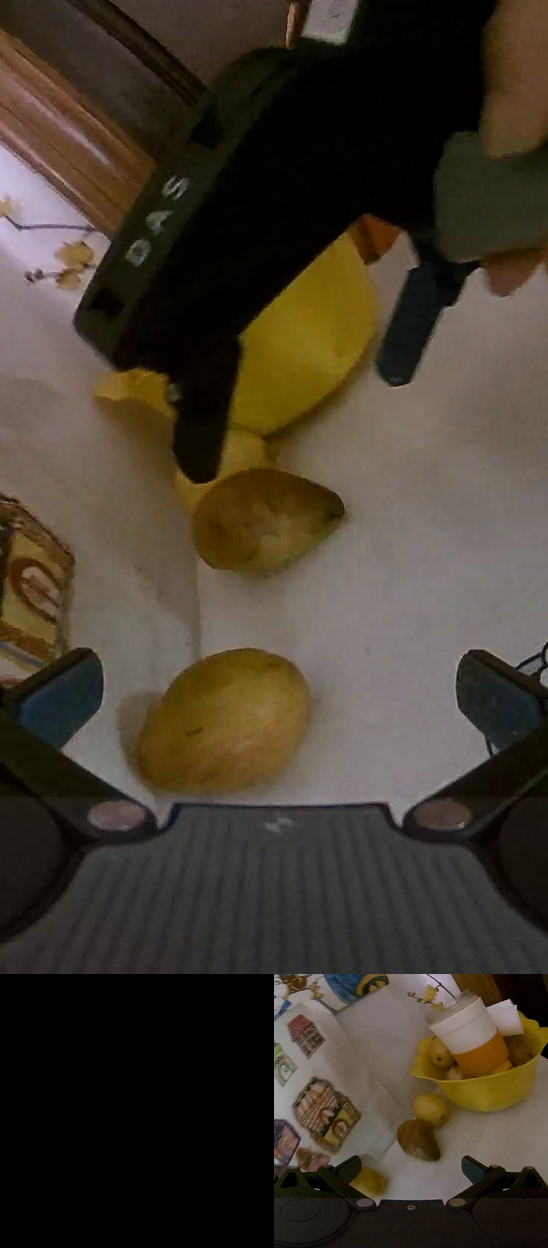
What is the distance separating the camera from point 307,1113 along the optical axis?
0.659ft

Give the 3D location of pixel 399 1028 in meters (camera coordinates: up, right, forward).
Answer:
(0.163, -0.022, 0.281)

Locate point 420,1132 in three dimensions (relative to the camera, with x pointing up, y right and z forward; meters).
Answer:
(-0.033, 0.015, 0.243)

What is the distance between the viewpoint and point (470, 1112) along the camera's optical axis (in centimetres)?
25.1

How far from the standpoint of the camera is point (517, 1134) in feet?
0.592

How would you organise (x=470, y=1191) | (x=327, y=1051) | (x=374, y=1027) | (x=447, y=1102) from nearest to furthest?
1. (x=470, y=1191)
2. (x=327, y=1051)
3. (x=374, y=1027)
4. (x=447, y=1102)

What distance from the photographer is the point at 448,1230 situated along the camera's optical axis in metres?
0.038

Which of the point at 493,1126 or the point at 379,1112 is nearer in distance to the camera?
the point at 493,1126

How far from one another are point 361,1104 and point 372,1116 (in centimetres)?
3.1

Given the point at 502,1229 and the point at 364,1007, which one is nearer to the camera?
the point at 502,1229

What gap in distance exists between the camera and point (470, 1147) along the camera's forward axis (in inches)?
8.28

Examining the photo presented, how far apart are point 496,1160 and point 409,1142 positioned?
13.2cm

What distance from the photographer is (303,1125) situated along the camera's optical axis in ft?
0.650

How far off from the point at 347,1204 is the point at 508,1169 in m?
0.186

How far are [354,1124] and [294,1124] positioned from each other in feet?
0.341

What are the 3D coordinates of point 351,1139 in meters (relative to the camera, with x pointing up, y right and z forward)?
(-0.049, -0.104, 0.256)

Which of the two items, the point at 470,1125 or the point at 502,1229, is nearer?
the point at 502,1229

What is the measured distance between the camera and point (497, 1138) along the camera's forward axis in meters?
0.195

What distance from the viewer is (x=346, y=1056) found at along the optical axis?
9.11 inches

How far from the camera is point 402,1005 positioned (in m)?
0.254

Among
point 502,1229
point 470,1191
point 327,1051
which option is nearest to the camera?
point 502,1229

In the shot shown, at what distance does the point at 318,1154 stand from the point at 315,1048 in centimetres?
16.8

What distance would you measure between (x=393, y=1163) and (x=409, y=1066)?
7.43 inches
